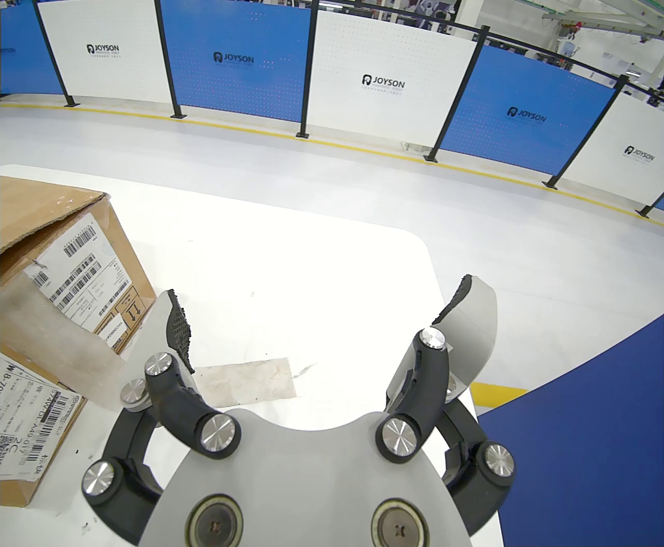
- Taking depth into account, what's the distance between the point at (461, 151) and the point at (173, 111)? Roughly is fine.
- The real-world distance between the point at (461, 151) and the point at (173, 111) is approximately 3.1 meters.
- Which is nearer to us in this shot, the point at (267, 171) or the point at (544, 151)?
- Looking at the point at (267, 171) and the point at (544, 151), what sits nearer the lens is the point at (267, 171).
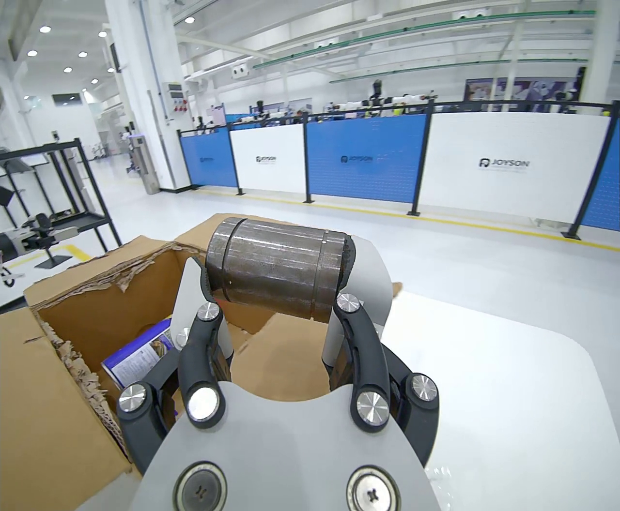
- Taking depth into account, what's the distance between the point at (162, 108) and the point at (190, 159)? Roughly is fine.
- The real-world distance between the point at (162, 108) and the point at (190, 159) is approximately 0.9 meters.
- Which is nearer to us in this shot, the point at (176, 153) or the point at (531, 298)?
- Looking at the point at (176, 153) and the point at (531, 298), what sits nearer the lens is the point at (531, 298).
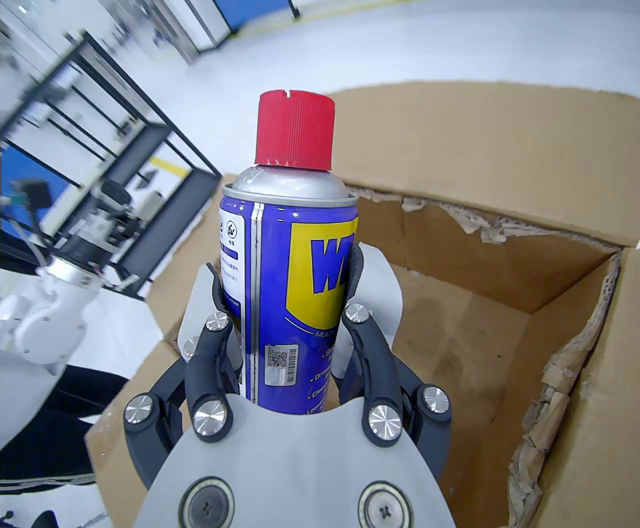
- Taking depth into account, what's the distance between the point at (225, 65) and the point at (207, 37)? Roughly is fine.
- The real-world distance between the point at (225, 65) and the point at (207, 37) is approximately 1.1 meters.
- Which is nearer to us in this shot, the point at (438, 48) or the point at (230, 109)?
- Looking at the point at (438, 48) and the point at (230, 109), what sits nearer the lens is the point at (438, 48).
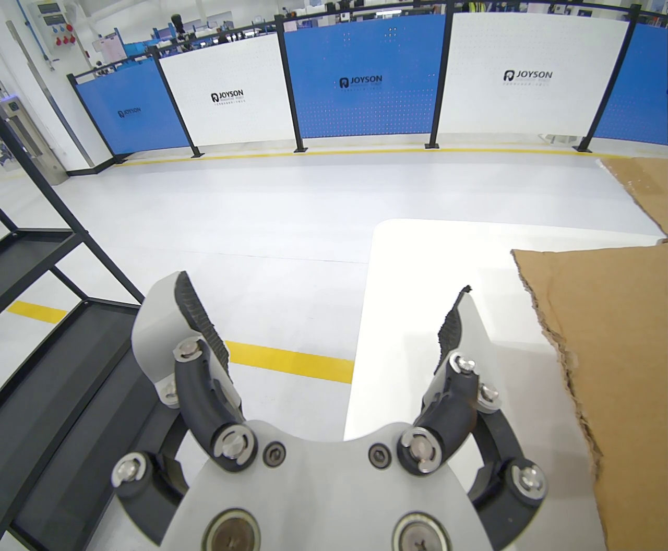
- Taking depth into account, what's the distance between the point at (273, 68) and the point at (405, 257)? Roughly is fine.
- The real-world distance between the point at (273, 68) and the point at (405, 257) is approximately 2.8 meters.
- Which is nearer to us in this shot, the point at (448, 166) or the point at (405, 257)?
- Looking at the point at (448, 166) and the point at (405, 257), what sits nearer the lens is the point at (405, 257).
